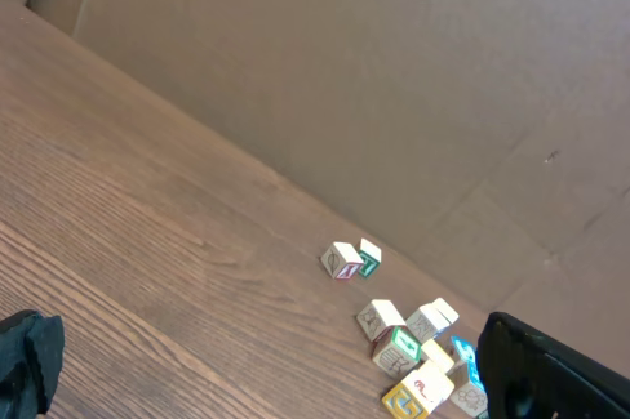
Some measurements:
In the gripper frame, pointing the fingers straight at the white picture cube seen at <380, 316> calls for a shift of 12.4 centimetres right and 22.2 centimetres down.
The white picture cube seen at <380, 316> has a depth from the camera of 41.1 centimetres.
